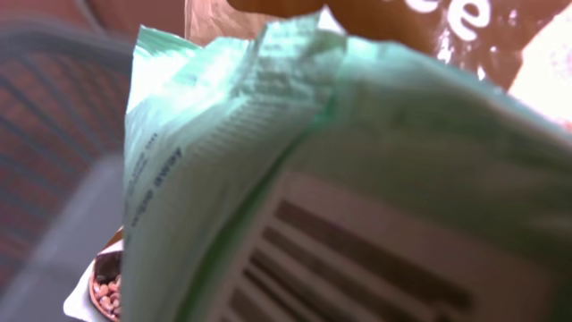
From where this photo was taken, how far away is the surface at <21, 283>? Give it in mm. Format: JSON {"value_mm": 407}
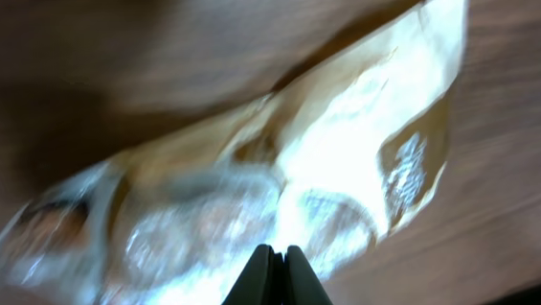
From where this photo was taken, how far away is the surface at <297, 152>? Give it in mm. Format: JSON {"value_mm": 134}
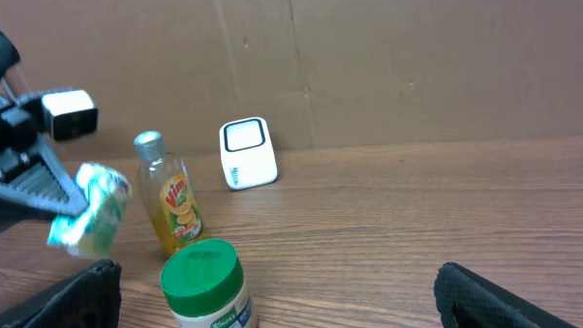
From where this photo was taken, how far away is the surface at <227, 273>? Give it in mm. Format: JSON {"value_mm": 250}
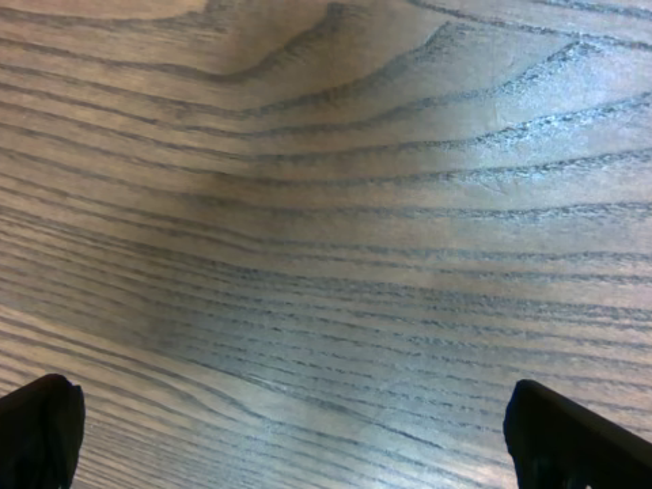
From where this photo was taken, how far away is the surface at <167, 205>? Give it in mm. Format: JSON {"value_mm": 141}
